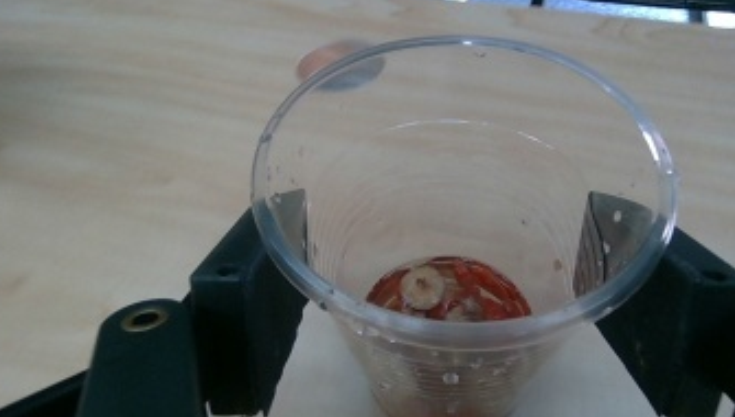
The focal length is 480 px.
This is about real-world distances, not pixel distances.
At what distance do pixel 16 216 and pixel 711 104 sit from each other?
1.062 feet

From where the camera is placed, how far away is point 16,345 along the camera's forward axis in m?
0.175

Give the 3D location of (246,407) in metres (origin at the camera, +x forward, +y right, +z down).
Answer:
(0.077, -0.019, 0.032)

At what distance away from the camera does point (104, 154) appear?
0.238m

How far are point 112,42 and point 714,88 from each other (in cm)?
34.6

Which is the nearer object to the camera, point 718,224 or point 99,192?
point 718,224

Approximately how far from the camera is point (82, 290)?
0.613 ft

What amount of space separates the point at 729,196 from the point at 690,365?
15.1 cm

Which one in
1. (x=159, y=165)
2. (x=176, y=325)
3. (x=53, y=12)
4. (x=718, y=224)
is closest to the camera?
(x=176, y=325)

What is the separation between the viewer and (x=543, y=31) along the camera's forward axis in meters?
0.272

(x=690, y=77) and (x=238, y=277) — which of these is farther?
(x=690, y=77)

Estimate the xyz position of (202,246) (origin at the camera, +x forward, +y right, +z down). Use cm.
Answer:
(19.5, -6.5, 1.5)

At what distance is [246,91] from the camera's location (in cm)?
26.0

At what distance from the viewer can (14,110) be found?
0.886 feet

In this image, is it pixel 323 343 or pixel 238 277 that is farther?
pixel 323 343

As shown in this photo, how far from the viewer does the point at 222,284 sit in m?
0.070

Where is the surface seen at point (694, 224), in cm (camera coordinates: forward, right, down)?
(17.6, 12.6, 0.6)

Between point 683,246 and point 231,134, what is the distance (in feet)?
0.677

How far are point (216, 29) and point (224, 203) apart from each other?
0.153 m

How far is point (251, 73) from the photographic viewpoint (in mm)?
271

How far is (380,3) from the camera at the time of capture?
1.015 ft

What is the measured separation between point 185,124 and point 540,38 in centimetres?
20.1

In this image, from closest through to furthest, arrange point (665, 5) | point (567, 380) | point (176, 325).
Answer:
point (176, 325), point (567, 380), point (665, 5)
